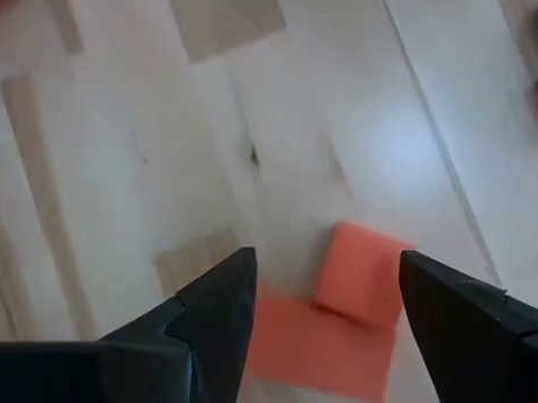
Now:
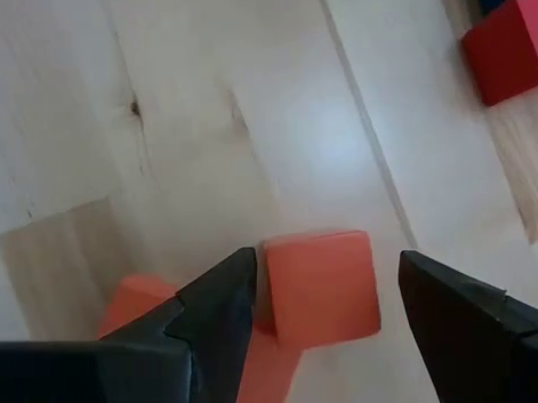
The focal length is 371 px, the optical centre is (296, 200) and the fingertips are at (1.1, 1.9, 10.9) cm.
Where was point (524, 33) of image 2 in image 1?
out of view
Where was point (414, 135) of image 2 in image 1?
[492, 168]
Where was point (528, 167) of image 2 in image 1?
out of view
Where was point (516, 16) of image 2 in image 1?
out of view
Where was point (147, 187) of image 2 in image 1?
[261, 220]
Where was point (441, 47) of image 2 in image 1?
[517, 89]
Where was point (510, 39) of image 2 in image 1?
out of view
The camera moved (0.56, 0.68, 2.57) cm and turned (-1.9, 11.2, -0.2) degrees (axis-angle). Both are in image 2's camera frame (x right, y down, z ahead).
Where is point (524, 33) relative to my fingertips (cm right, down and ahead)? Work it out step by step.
In image 1: out of view, so can't triangulate
Depth by eye ≈ 11.3 cm
Right of the camera ≈ 7.1 cm
Down from the camera ≈ -5.2 cm
Offset = (right, down, depth) - fingertips = (7.1, -5.2, 11.3) - (1.1, 1.9, 10.9) = (6.0, -7.1, 0.4) cm
If I closed now, would that point be between the fingertips? no
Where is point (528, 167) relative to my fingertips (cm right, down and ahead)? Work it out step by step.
In image 1: out of view, so can't triangulate
Depth by eye ≈ 14.0 cm
Right of the camera ≈ 8.9 cm
Down from the camera ≈ -1.3 cm
Offset = (right, down, depth) - fingertips = (8.9, -1.3, 14.0) - (1.1, 1.9, 10.9) = (7.8, -3.2, 3.1) cm
If I closed now, would that point be between the fingertips? no
